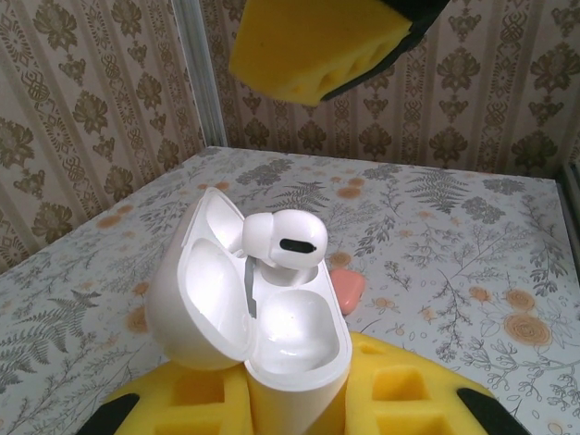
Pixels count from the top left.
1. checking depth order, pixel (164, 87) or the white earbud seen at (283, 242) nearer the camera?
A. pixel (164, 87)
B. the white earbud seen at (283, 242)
B
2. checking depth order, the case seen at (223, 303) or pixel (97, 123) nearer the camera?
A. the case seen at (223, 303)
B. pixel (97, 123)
A
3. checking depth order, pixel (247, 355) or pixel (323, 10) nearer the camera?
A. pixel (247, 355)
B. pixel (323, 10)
A
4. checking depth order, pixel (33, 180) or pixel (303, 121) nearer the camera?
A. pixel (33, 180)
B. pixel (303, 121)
A
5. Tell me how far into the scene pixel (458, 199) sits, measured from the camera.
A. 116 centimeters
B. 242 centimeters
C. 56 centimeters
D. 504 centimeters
C
